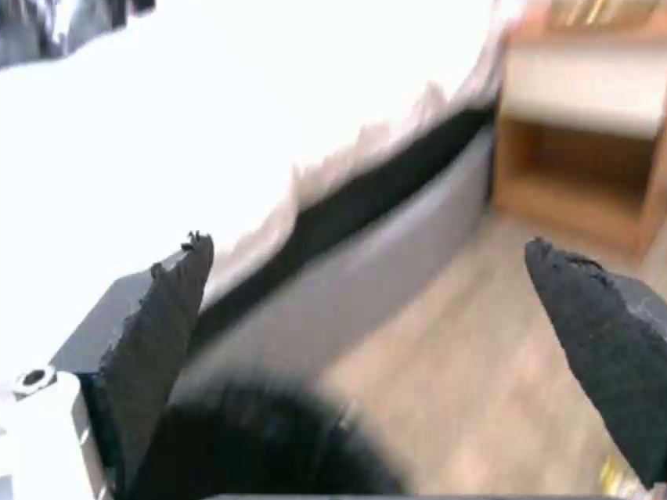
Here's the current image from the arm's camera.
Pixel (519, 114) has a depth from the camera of 104.2 centimetres.
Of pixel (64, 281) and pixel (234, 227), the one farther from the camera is pixel (234, 227).
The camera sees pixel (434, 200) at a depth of 99.2 centimetres.
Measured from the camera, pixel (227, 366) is 75.5 centimetres away.
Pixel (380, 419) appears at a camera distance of 78.4 centimetres.
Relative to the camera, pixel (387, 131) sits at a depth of 82.6 centimetres.
